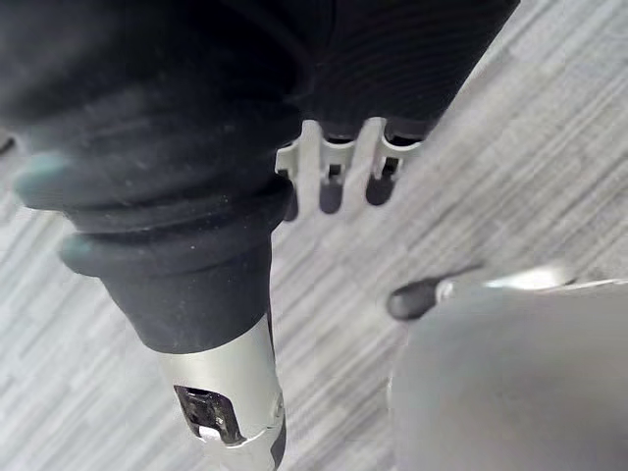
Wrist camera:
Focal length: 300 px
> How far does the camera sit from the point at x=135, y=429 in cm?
The point at x=135, y=429 is at a depth of 58.5cm.
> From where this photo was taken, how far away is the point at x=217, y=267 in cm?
The z-distance from the camera to the point at x=217, y=267 is 6.1cm.
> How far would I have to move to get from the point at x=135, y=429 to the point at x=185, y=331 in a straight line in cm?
The distance separating the point at x=135, y=429 and the point at x=185, y=331 is roughly 69.4cm.
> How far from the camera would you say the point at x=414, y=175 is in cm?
From the look of it, the point at x=414, y=175 is 50.3cm from the camera.
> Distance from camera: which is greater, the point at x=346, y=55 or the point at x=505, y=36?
Of the point at x=346, y=55 and the point at x=505, y=36, the more remote from the camera is the point at x=505, y=36.
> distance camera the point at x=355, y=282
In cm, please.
The point at x=355, y=282 has a depth from the camera of 50.8cm.
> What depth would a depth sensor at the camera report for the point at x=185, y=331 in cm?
From the lens, the point at x=185, y=331 is about 6.5cm away.
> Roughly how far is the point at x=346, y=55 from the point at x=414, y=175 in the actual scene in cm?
In the real scene, the point at x=346, y=55 and the point at x=414, y=175 are separated by 47.1cm, point to point.
